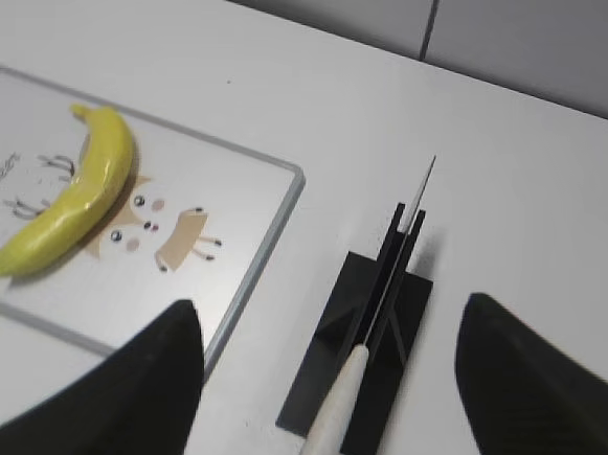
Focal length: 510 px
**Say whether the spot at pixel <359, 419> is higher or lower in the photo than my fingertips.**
Lower.

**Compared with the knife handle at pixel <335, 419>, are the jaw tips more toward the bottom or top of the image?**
Top.

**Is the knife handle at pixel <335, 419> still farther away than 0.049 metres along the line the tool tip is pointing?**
Yes.

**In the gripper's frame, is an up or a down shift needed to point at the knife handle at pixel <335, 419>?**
Down.

